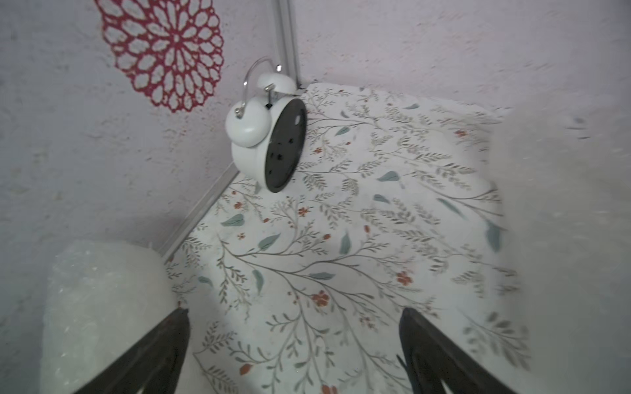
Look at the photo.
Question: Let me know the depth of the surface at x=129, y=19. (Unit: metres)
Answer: 0.242

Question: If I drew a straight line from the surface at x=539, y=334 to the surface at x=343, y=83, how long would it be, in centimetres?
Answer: 46.1

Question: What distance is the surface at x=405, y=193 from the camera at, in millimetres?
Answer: 288

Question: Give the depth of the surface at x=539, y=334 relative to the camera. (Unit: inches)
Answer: 7.4

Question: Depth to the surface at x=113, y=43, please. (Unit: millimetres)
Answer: 235

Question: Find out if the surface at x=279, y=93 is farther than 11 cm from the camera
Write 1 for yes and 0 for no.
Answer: 1

